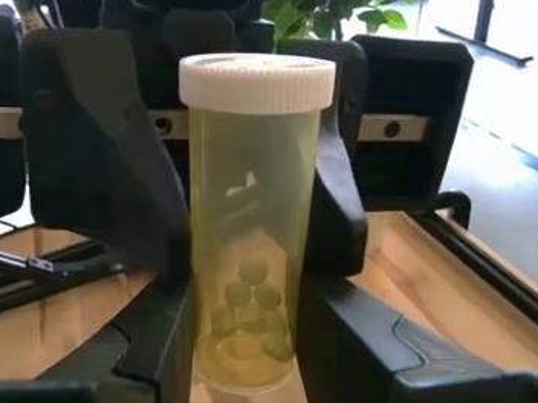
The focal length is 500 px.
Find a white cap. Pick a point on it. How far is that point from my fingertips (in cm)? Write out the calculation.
Where the fingertips would meet: at (246, 277), depth ≈ 10.9 cm
White cap: at (230, 83), depth ≈ 8.1 cm
Ahead = object depth - fingertip depth = 8.1 - 10.9 = -2.8 cm
Right of the fingertips ≈ -0.5 cm
Down from the fingertips ≈ -3.7 cm
Distance = √(ahead² + right² + down²) = √((-2.8)² + (-0.5)² + (-3.7)²) = 4.7 cm
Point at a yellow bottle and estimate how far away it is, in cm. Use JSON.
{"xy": [257, 95], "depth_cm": 8.1}
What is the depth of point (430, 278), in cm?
62.9
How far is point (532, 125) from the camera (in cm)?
237.5
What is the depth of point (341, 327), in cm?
7.5
